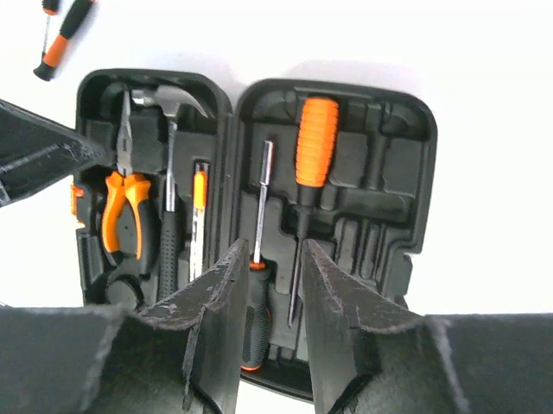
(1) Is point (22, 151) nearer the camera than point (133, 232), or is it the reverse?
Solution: point (22, 151)
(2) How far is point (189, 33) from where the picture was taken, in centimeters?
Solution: 28.3 centimetres
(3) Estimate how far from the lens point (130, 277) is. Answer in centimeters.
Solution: 33.2 centimetres
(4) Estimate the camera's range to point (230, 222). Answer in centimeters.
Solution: 27.5 centimetres
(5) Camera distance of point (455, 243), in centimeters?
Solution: 25.4 centimetres
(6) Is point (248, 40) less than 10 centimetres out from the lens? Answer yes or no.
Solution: no
